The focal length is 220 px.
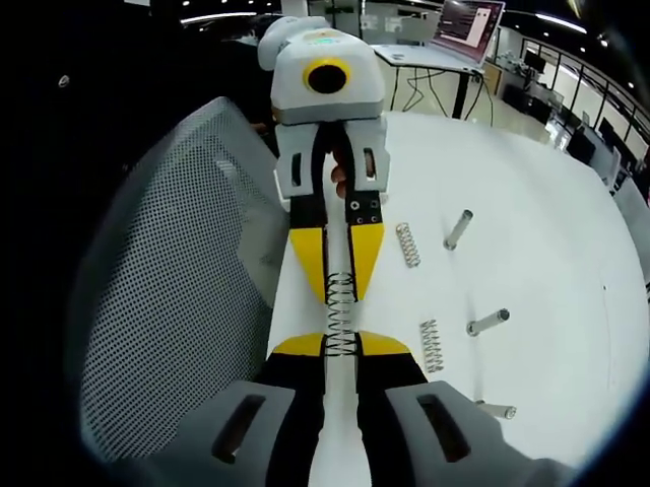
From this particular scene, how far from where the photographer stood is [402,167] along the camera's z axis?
323 mm

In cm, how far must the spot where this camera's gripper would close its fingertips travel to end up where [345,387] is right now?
8.0

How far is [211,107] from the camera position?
0.173 meters

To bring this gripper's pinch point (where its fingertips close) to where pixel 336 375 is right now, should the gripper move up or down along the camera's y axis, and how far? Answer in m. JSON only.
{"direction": "down", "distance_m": 0.062}

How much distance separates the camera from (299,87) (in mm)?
105

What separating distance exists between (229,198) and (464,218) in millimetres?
252

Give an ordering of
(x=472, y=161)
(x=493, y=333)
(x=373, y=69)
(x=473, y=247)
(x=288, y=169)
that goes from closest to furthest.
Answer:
(x=373, y=69) → (x=288, y=169) → (x=493, y=333) → (x=473, y=247) → (x=472, y=161)

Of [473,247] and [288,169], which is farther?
[473,247]

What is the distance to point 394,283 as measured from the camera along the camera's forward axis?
217 mm

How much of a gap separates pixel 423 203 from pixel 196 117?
0.980ft

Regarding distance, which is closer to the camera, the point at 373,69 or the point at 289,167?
the point at 373,69

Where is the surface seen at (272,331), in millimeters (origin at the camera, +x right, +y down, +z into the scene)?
(-62, 93, 200)

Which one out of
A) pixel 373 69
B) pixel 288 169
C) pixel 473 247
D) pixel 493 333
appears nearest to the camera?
pixel 373 69

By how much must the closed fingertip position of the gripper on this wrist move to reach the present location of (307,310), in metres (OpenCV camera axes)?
(-0.030, 0.010, 0.084)

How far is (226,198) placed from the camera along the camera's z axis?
0.215 m

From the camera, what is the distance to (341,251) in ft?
0.805

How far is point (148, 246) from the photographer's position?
130 millimetres

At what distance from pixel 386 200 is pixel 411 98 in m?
2.364

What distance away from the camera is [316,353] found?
0.280 ft

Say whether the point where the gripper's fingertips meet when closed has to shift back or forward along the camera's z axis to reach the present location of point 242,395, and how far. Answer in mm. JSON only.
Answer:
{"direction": "back", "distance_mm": 75}

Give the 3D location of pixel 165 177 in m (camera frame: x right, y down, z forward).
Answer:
(-0.153, -0.057, 0.145)

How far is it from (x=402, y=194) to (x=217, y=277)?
256 mm

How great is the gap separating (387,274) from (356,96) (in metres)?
0.173

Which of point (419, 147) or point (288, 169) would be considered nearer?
point (288, 169)

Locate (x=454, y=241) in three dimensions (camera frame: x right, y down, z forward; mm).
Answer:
(140, 2, 222)

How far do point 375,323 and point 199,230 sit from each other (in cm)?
19.3

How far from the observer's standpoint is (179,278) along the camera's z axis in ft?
0.500
